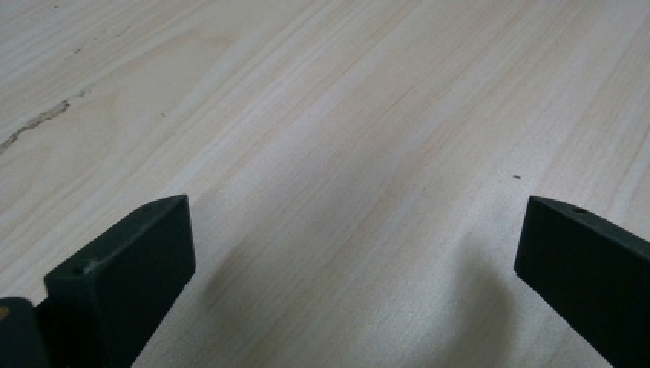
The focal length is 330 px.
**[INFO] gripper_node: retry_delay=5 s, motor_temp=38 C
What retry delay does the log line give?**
5 s

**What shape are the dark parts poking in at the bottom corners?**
Blocky, with straight edges

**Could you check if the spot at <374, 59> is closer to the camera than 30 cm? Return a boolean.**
true

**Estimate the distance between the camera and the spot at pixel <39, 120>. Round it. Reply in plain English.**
13 cm or so.

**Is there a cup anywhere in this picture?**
No, there is no cup in view.

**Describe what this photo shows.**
Two black gripper fingers reach in from the lower corners over a bare, pale wood-grain surface with a few dark marks on it.

